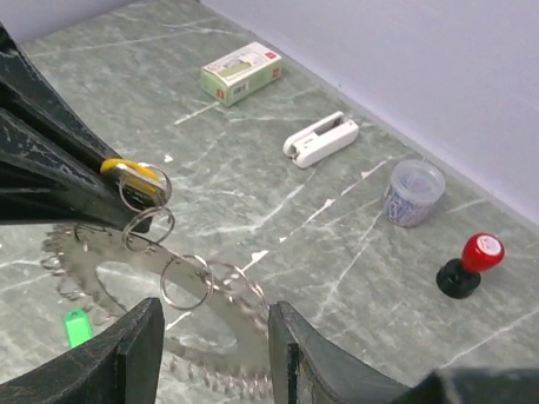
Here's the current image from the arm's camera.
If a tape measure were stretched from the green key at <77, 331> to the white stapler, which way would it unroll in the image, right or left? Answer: right
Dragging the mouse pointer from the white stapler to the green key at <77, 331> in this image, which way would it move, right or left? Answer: left
